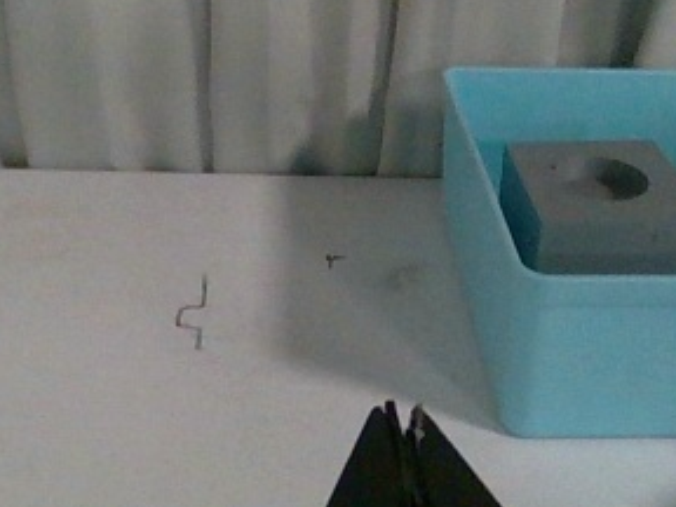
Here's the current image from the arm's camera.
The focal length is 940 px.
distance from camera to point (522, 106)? The camera is 60.9 cm from point (522, 106).
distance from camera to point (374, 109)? The camera is 64.7 cm from point (374, 109).
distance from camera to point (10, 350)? The camera is 50.7 cm from point (10, 350).
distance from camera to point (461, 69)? The camera is 59.2 cm from point (461, 69).
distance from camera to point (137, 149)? The camera is 65.7 cm from point (137, 149).
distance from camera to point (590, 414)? The camera is 46.2 cm from point (590, 414).
